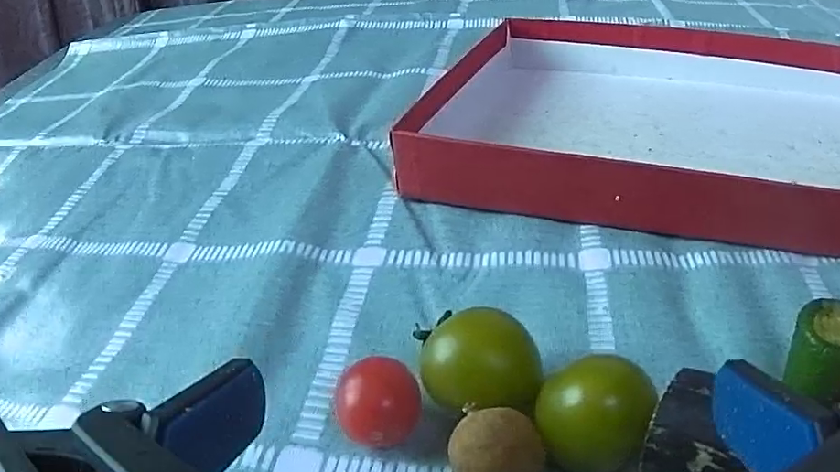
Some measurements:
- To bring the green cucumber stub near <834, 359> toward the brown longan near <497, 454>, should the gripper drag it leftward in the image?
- yes
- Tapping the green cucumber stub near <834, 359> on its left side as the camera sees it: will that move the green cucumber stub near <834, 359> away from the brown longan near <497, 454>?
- yes
